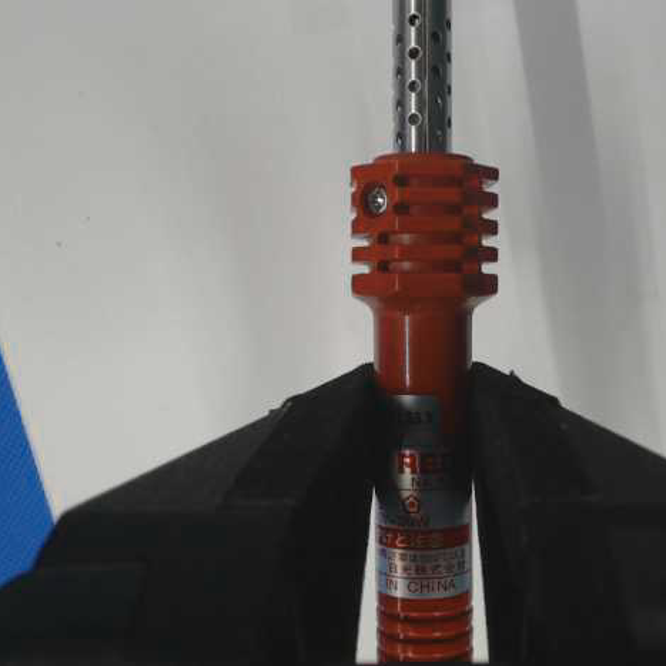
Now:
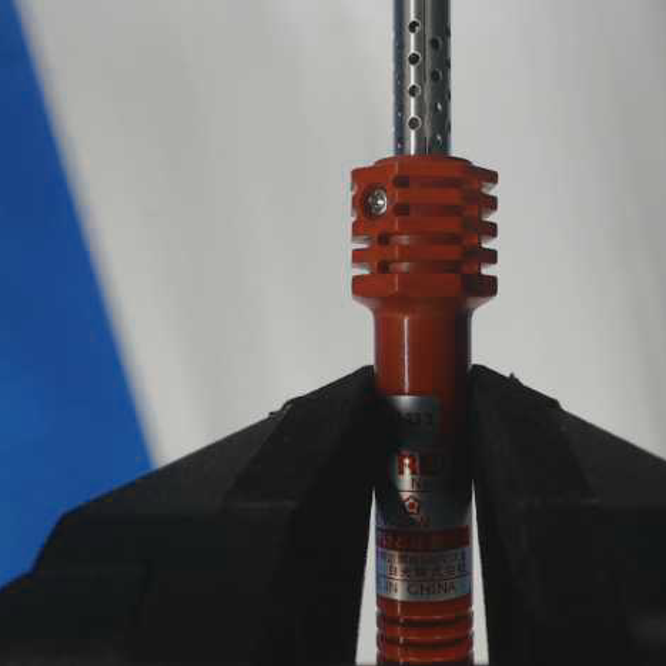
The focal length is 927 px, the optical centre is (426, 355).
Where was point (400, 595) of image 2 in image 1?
moved
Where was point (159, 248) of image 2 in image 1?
[59, 286]
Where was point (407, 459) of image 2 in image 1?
moved
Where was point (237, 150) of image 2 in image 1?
[158, 169]
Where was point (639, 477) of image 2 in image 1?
on the gripper
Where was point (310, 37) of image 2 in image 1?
[254, 27]
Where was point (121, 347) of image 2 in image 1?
[17, 397]
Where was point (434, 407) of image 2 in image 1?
moved
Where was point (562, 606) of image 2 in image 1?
on the gripper
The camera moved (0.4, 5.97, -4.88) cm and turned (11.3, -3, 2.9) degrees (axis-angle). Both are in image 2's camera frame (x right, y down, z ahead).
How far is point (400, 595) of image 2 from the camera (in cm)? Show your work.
Same point in image 1: it moved, so can't triangulate
Estimated depth: about 14.9 cm
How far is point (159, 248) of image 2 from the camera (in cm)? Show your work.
Same point in image 1: (59, 286)
Lens distortion: small
With the camera's turn undone = (59, 286) rotated by (-11.3, 3, -2.9) degrees = (114, 486)
Parallax in y = 486 - 248 = 238 px
Pixels from centre = 486 - 355 = 131 px
Depth = (focal length * move down - pixels from centre * move ahead) / parallax = (927 * 5.97 - 131 * (-4.88)) / 238 = (5534.19 - (-639.28)) / 238 = 6173.47 / 238 = 25.9 cm
